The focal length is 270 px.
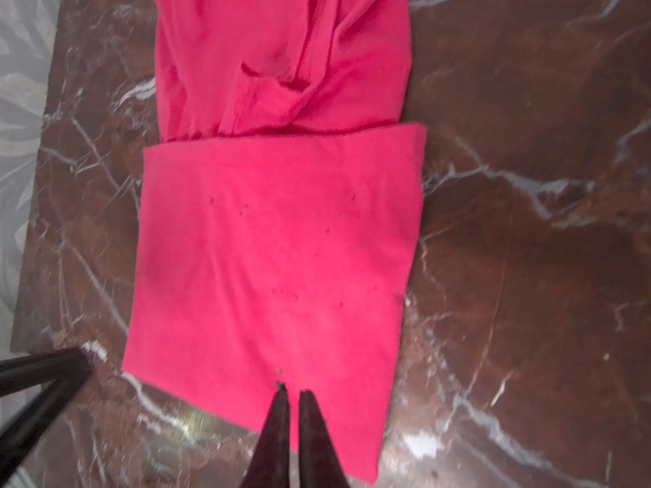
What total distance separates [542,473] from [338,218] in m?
0.163

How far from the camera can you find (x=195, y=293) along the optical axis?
21.7 cm

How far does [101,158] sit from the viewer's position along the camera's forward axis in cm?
28.9

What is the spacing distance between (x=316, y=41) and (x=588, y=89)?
0.144 m

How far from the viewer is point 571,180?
0.153m

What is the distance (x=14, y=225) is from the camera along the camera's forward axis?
0.387 meters

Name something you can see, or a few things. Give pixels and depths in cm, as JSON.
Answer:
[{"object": "cloth", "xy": [273, 253], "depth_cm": 19.9}]

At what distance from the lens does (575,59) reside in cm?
15.3

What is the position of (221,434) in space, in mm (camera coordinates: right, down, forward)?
(-89, 152, 222)

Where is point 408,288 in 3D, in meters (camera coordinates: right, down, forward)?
(0.049, 0.026, 0.177)

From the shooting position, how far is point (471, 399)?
0.165 m

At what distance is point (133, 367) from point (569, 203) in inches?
13.54

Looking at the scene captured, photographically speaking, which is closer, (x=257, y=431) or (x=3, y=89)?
(x=257, y=431)

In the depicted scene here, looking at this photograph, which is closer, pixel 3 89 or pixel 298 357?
pixel 298 357

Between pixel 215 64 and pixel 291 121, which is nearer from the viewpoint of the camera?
pixel 291 121

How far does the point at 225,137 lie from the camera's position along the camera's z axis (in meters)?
0.203

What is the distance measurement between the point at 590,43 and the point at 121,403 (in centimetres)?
44.5

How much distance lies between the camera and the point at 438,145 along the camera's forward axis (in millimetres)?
173
